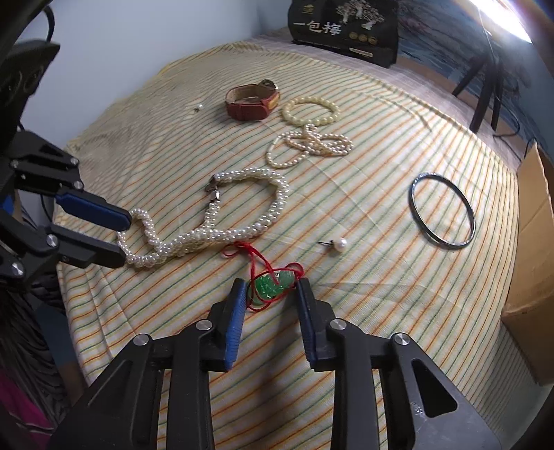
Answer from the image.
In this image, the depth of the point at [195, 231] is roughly 13 centimeters.
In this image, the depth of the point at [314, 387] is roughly 9 centimeters.
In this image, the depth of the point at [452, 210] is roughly 13 centimeters.
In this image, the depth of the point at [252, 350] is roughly 10 centimeters.
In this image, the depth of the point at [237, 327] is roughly 8 centimeters.
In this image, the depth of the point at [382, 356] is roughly 6 centimeters.
